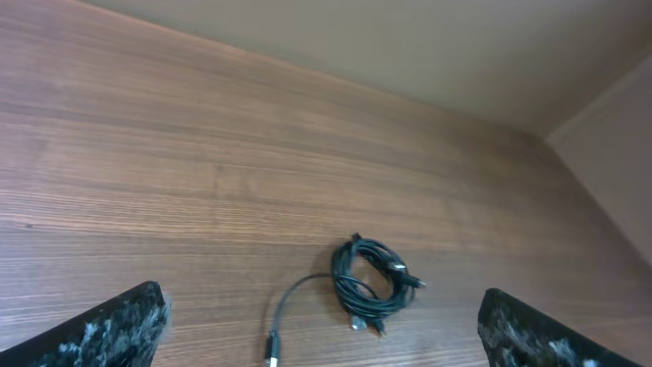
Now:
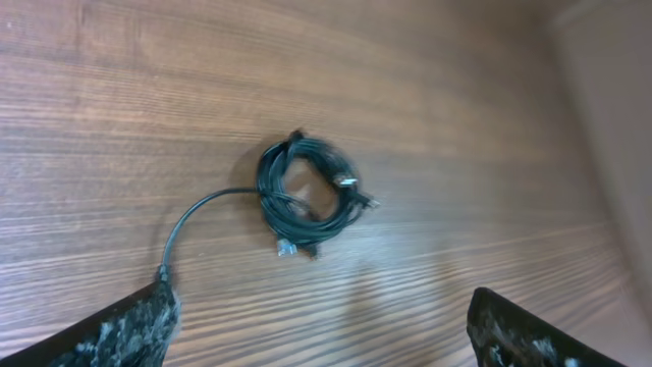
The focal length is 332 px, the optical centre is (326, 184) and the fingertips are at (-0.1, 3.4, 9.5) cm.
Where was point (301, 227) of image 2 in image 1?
[367, 302]
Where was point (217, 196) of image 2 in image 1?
[304, 280]
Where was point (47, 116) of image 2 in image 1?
[199, 231]
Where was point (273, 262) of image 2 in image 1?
[349, 336]
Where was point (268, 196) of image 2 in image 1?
[341, 279]
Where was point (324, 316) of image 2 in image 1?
out of view
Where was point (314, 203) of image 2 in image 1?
[375, 287]
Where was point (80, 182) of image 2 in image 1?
[218, 273]
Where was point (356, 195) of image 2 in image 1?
[407, 276]
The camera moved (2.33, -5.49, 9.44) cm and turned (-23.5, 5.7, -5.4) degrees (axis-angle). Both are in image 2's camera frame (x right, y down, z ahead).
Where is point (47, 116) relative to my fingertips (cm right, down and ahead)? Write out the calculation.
Same point in image 1: (199, 231)
Lens distortion: small
Corrected for the turn = (199, 231) rotated by (23.5, -5.7, 5.4) degrees = (156, 76)
Shift in x = 156 - 47 = 109 px
Pixels from centre = 156 - 326 = -170 px
Depth = (focal length * move right - pixels from centre * move ahead) / shift = (332 * 2.33 - (-170) * 9.44) / 109 = (773.56 - (-1604.8)) / 109 = 2378.36 / 109 = 21.8 cm
Right of the camera ≈ -18.6 cm
Down from the camera ≈ -4.5 cm
From the fingertips = (right, down, depth) - fingertips = (-18.6, -4.5, 21.8) - (-0.1, 3.4, 9.5) = (-18.5, -7.9, 12.3) cm
Is that point where the fingertips would close? no
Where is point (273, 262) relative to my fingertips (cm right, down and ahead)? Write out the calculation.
Same point in image 1: (349, 336)
Lens distortion: small
Corrected for the turn = (349, 336) rotated by (23.5, -5.7, 5.4) degrees = (308, 190)
Shift in y = 190 - 262 = -72 px
Pixels from centre = 190 - 184 = 6 px
Depth = (focal length * move down - pixels from centre * move ahead) / shift = (332 * (-5.49) - 6 * 9.44) / (-72) = (-1822.68 - 56.64) / (-72) = -1879.32 / (-72) = 26.1 cm
Right of the camera = (x - centre x) * depth / focal length = (273 - 326) * 26.1 / 332 = -4.2 cm
Down from the camera = (y - centre y) * depth / focal length = (262 - 184) * 26.1 / 332 = 6.1 cm
From the fingertips = (right, down, depth) - fingertips = (-4.2, 6.1, 26.1) - (-0.1, 3.4, 9.5) = (-4.1, 2.7, 16.6) cm
Is that point where the fingertips would close? no
